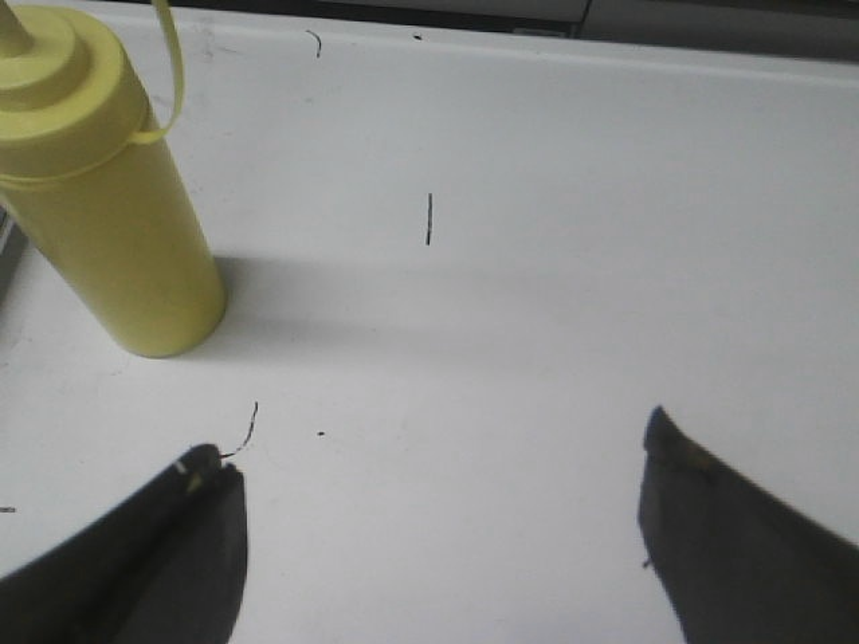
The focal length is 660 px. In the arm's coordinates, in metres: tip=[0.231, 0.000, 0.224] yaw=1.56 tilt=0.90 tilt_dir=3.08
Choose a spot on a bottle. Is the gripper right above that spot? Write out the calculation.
Bottle: at (90, 188)
Where the gripper would land: (418, 618)
Offset right in the picture: about -0.114 m
Offset up in the picture: about 0.121 m
Picture right, in the arm's axes = (cos(yaw), sin(yaw)) = (cos(1.56), sin(1.56)) = (0.011, 1.000)
Picture up, in the arm's axes = (-sin(yaw), cos(yaw)) = (-1.000, 0.011)
Move = offset right * picture right + offset up * picture up = -0.114 * (0.011, 1.000) + 0.121 * (-1.000, 0.011) = (-0.122, -0.113) m
New position = tip + move = (0.231, 0.000) + (-0.122, -0.113) = (0.109, -0.113) m
Length of the move = sqrt((-0.122)^2 + (-0.113)^2) = 0.166 m
Lined up (within 0.02 m)? 0.166 >= 0.02, so no
